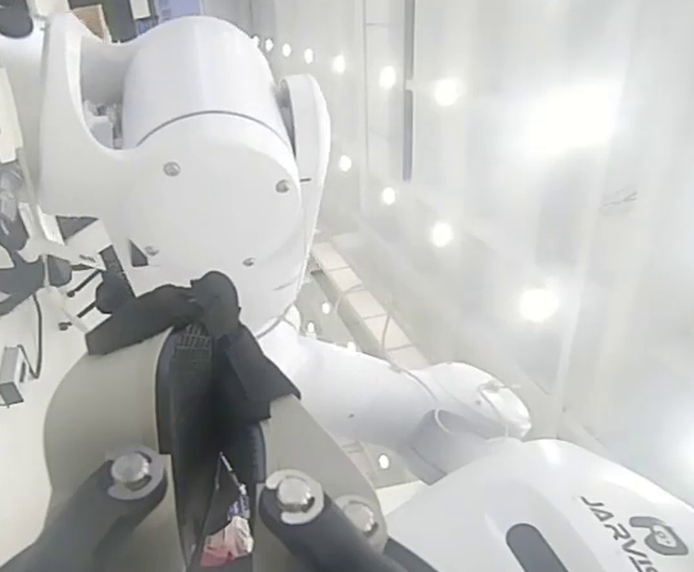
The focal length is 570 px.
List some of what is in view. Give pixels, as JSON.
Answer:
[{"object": "black zip tie", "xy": [203, 307]}]

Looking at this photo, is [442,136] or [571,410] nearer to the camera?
[571,410]

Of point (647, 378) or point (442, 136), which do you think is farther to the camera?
point (442, 136)

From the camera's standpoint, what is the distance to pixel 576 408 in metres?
5.284

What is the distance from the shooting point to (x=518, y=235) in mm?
5485

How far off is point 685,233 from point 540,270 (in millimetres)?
1133

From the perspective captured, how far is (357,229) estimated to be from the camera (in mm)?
7027

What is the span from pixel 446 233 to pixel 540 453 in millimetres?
5761

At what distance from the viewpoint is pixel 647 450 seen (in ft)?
15.924

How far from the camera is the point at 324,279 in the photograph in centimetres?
678.1

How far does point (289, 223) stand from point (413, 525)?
0.327 meters

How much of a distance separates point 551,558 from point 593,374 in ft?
16.623

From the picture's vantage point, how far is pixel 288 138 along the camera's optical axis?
0.249 metres

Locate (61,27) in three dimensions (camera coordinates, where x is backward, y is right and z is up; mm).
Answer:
(-208, -108, 96)

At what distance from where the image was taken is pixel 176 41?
24.6 centimetres

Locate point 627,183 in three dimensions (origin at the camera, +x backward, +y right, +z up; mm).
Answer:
(-4661, 1869, 670)

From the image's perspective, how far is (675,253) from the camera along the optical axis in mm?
4490

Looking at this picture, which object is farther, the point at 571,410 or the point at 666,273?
the point at 571,410
